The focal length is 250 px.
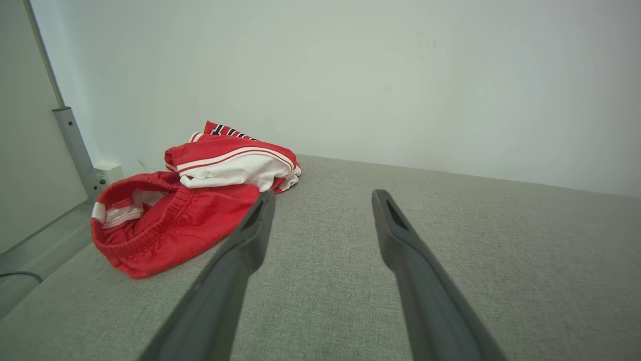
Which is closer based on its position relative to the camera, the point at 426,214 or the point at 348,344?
the point at 348,344

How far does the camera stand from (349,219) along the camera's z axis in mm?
294

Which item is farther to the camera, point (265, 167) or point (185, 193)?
point (265, 167)

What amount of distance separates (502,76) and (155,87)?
867mm

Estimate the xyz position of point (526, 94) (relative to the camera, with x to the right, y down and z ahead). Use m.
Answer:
(0.462, -0.219, 0.518)

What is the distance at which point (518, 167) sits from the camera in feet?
1.94

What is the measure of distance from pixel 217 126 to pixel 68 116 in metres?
0.61

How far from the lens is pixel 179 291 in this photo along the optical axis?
211 mm

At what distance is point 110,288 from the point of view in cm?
21.2

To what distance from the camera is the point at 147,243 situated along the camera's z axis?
0.747 feet

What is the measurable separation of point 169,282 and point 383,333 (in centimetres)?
19.4

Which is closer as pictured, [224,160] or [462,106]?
[224,160]

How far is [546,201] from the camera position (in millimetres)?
365

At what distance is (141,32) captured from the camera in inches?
23.11

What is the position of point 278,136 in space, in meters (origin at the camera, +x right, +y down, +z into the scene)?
(-0.114, -0.151, 0.654)

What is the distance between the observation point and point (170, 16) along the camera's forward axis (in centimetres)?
56.1

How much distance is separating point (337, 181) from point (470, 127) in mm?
408

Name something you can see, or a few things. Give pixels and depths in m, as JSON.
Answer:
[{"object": "ribbed hem", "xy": [145, 235], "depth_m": 0.226}]
